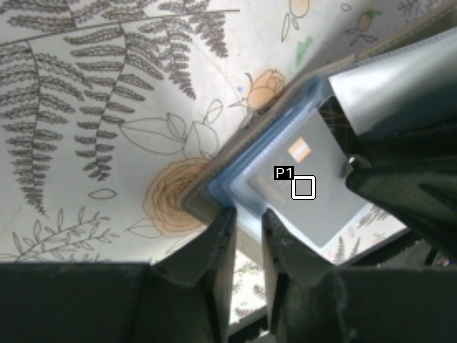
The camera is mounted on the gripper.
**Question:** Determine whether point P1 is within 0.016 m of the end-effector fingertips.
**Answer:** no

